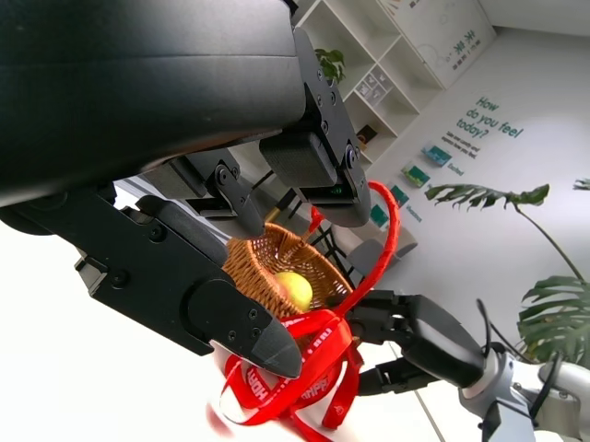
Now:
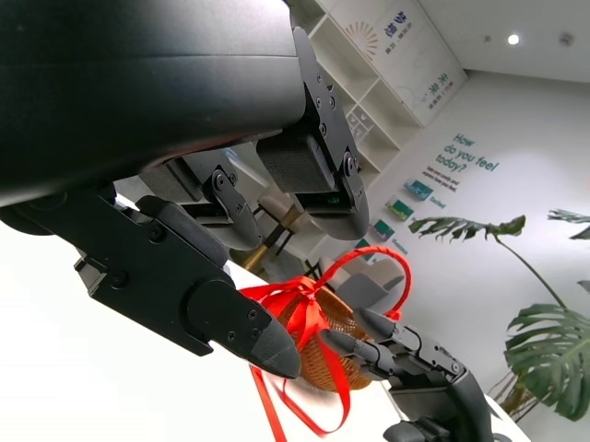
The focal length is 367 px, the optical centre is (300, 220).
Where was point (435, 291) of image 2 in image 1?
[448, 259]
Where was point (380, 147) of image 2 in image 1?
[398, 110]
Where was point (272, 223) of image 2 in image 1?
[284, 188]
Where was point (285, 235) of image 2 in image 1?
[297, 200]
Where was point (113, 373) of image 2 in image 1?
[113, 334]
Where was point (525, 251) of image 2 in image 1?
[546, 222]
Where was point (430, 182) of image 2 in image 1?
[449, 148]
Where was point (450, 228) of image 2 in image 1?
[468, 196]
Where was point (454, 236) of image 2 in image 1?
[472, 204]
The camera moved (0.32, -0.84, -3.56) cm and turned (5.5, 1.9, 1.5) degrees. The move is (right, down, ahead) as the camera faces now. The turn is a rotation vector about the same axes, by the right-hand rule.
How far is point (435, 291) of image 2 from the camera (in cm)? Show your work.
In image 1: (448, 259)
Lens distortion: small
With the camera's turn undone = (448, 259) rotated by (-5.5, -1.9, -1.5) degrees = (437, 291)
Shift in x = 437 - 435 = 2 px, too small to triangulate
Estimated depth ≈ 302.7 cm
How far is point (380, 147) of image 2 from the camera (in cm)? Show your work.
In image 1: (398, 110)
Lens distortion: small
With the camera's turn undone = (398, 110) rotated by (-5.5, -1.9, -1.5) degrees = (381, 146)
Shift in x = 381 - 380 = 1 px, too small to triangulate
Estimated depth ≈ 433.0 cm
